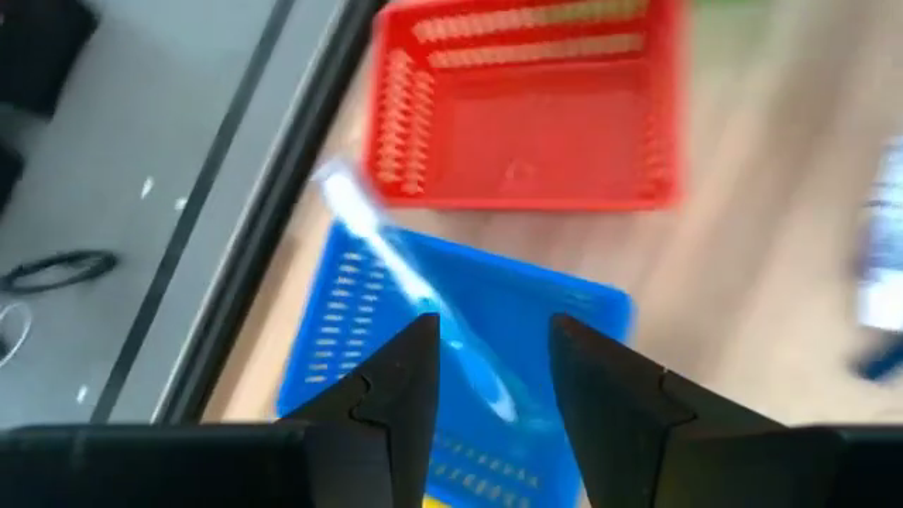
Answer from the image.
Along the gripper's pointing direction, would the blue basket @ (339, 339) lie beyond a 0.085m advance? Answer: yes
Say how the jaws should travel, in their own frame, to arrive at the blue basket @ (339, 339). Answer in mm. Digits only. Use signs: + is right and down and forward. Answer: [-77, 77, 132]
